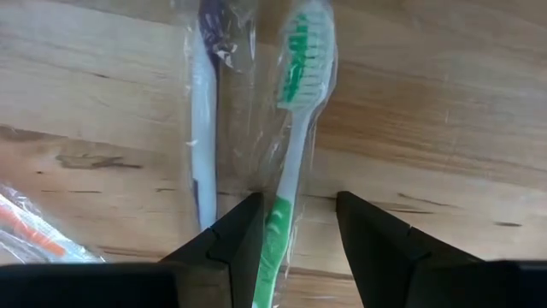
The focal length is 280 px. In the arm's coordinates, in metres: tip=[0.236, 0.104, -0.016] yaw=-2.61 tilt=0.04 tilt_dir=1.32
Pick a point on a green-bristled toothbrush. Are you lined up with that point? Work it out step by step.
Green-bristled toothbrush: at (291, 162)
Spot straight below the gripper: (305, 200)
Gap right in the image ≈ -0.006 m
Gap up in the image ≈ 0.017 m
Image right, in the arm's axes = (cos(yaw), sin(yaw)) = (cos(-2.61), sin(-2.61)) = (-0.862, -0.507)
Image up, in the arm's axes = (-sin(yaw), cos(yaw)) = (0.507, -0.862)
Move = gap right × image right + gap up × image up = -0.006 × (-0.862, -0.507) + 0.017 × (0.507, -0.862) = (0.014, -0.012) m
Target = tip + move = (0.236, 0.104) + (0.014, -0.012) = (0.250, 0.092) m
Distance to move = √(0.014² + (-0.012)²) = 0.018 m
Lined up (within 0.02 m)? 0.018 < 0.02, so yes
